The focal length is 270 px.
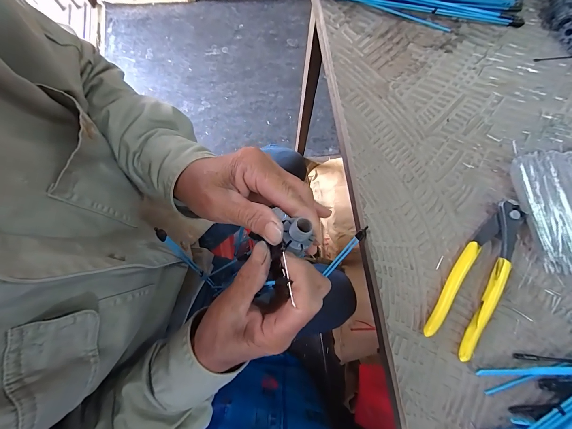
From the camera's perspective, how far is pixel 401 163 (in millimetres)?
302

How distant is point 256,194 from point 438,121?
0.810 ft

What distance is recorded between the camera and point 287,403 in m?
0.686

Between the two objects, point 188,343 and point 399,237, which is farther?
point 399,237

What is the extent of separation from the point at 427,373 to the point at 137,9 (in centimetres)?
164.2

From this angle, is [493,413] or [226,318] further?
[493,413]

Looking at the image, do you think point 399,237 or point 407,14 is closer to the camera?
point 399,237

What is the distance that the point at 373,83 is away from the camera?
0.323 metres

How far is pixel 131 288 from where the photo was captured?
241 millimetres

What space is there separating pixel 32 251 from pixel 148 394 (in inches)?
5.83

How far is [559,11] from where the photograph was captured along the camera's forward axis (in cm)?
33.8

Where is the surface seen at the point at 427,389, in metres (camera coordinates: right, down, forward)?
(0.131, 0.162, 0.251)

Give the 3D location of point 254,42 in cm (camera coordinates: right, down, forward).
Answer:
(-14.3, -78.3, 122.9)

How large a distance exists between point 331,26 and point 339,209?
58.6 centimetres

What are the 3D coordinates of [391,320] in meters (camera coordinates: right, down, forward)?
(0.103, 0.104, 0.265)

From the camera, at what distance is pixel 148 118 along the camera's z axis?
9.83 inches

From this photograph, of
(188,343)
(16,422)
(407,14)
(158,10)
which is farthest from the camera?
(158,10)

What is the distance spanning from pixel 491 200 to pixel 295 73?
1.104m

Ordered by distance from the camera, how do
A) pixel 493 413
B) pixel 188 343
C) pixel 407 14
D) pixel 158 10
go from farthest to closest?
pixel 158 10
pixel 407 14
pixel 493 413
pixel 188 343

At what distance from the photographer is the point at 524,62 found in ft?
1.113

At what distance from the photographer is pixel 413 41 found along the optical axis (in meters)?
0.340

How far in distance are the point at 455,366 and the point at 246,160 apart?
10.65 inches

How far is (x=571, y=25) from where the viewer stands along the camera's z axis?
0.333m
